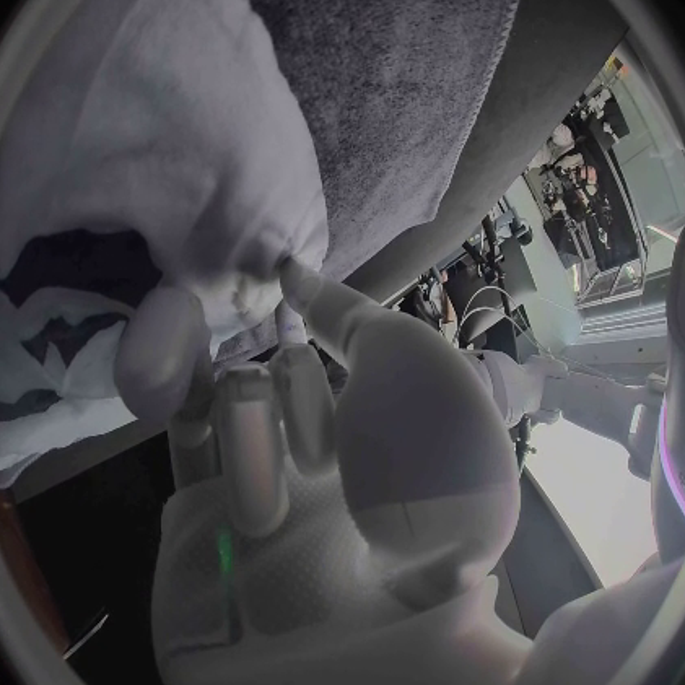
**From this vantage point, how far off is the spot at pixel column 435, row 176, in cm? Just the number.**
11.7

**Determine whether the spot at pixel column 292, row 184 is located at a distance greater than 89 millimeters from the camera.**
No

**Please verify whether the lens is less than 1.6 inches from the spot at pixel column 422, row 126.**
No

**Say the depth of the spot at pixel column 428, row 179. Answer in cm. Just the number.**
11.7

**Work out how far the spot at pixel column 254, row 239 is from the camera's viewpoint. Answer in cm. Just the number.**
8.2

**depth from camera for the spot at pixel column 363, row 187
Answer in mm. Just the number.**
96

